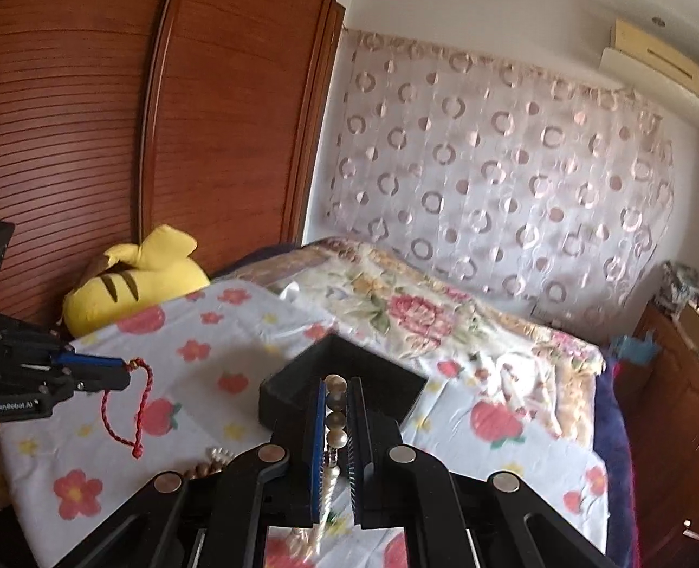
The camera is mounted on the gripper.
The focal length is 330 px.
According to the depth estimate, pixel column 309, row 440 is 8.5 cm from the camera.
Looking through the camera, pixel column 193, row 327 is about 43.4 cm away.
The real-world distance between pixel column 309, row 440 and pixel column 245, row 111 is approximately 117.0 cm.
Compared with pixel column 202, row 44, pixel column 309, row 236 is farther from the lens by 183.6 cm.
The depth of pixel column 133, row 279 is 66.7 cm.
